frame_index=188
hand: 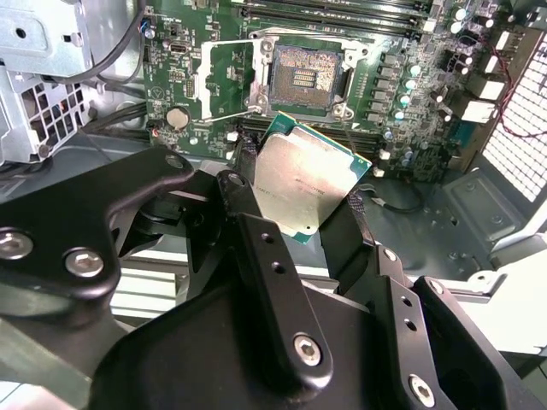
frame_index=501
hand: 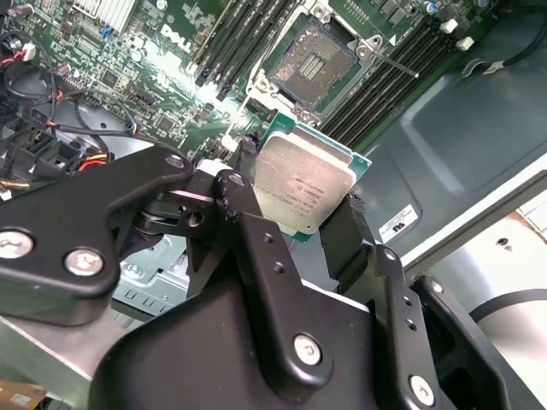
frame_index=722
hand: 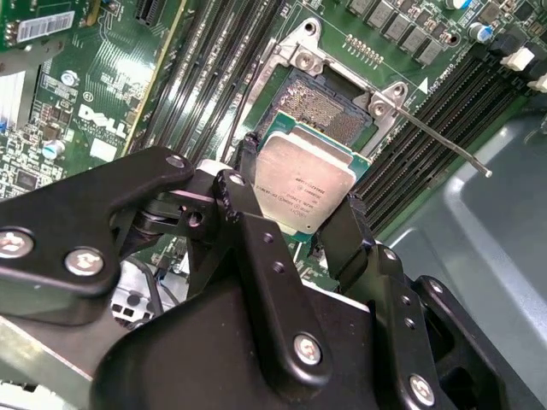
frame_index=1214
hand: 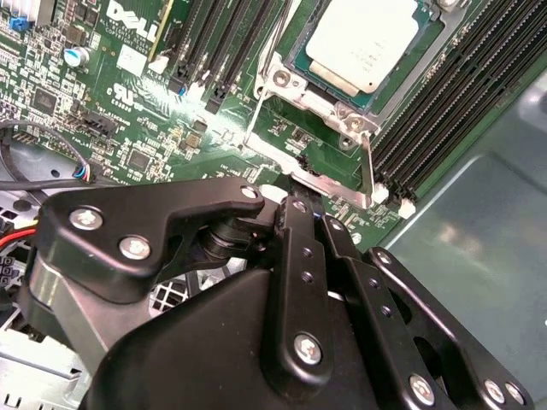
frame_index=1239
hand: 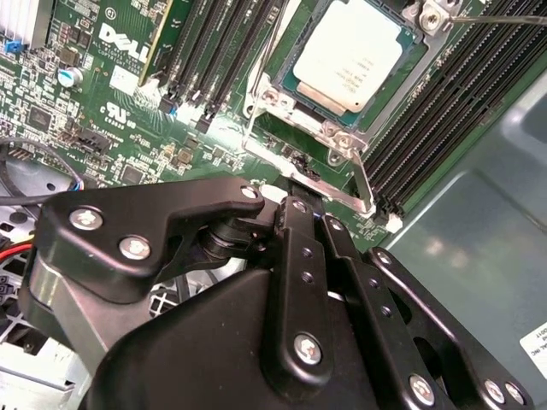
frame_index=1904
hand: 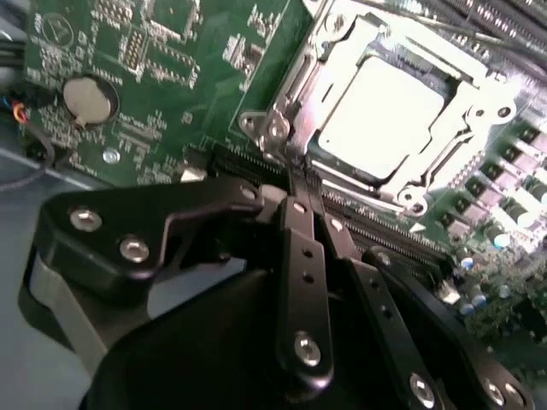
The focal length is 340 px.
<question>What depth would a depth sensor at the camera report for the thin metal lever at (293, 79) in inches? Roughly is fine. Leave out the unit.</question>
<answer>5</answer>
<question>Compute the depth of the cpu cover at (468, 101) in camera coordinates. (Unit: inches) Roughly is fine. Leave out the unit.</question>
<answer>5</answer>
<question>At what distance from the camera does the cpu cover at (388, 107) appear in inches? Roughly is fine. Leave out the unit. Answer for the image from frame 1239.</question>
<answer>7</answer>
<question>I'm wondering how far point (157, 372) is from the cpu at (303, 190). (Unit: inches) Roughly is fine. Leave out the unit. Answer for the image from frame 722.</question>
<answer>4</answer>
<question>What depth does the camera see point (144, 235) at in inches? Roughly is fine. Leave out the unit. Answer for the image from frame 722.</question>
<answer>4</answer>
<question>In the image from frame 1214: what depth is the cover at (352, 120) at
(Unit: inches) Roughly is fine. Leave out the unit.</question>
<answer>7</answer>
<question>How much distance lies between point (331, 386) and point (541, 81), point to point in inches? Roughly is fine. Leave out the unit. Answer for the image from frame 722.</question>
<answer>7</answer>
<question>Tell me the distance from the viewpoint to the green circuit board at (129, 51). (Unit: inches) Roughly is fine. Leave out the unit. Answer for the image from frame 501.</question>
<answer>11</answer>
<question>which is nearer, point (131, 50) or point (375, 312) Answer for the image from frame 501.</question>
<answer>point (375, 312)</answer>
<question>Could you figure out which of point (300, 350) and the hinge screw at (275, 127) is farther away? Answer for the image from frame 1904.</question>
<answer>hinge screw at (275, 127)</answer>
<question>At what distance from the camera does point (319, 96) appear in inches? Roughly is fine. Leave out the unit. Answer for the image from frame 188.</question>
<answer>12</answer>
